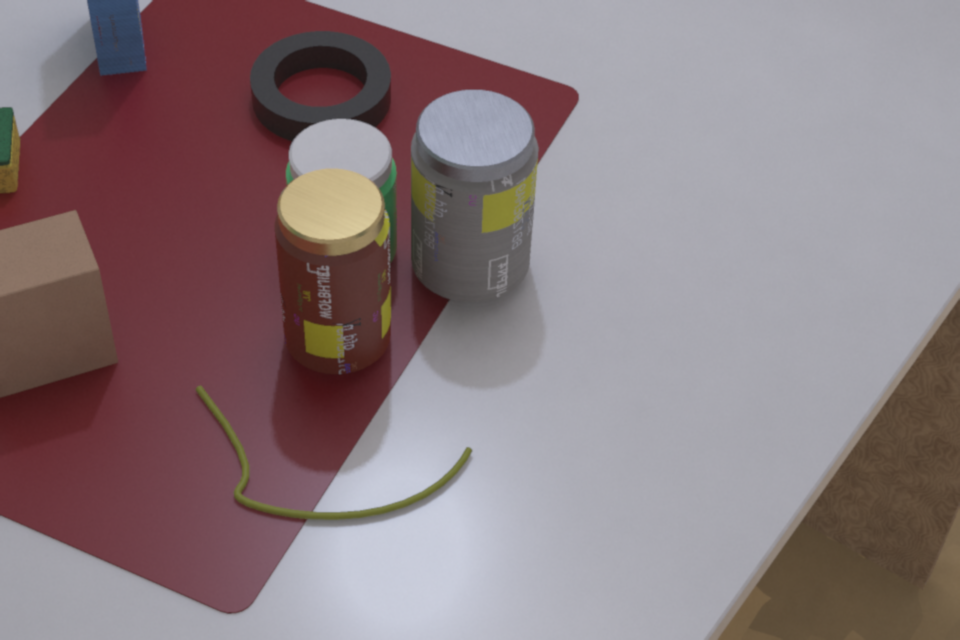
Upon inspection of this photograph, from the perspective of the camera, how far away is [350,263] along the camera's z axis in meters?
1.095

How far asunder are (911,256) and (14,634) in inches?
27.88

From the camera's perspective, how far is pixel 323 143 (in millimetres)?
1193

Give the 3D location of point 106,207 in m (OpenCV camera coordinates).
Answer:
(-0.287, -0.087, 1.286)

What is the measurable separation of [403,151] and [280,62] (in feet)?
0.432

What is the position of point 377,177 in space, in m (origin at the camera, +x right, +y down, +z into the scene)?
(-0.072, -0.100, 1.174)

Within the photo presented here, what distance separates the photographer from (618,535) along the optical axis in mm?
1103

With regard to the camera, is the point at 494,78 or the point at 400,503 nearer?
the point at 400,503

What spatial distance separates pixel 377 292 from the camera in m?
1.135

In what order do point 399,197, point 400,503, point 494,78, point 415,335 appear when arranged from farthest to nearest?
point 494,78, point 399,197, point 415,335, point 400,503

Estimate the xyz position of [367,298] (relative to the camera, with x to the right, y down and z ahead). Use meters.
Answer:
(-0.076, -0.015, 1.129)

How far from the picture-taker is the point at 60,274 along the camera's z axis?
1106 millimetres

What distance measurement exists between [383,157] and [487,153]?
87mm

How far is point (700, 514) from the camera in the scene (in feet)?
3.660

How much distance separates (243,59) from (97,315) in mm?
347

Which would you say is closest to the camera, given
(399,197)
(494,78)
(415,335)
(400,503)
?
(400,503)

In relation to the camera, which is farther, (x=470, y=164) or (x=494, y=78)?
(x=494, y=78)

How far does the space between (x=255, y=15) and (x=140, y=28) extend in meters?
0.119

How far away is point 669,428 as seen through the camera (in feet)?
3.815

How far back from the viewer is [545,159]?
1339mm

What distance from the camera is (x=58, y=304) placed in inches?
44.06

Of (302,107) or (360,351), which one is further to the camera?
(302,107)

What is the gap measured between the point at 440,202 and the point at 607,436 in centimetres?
19.9
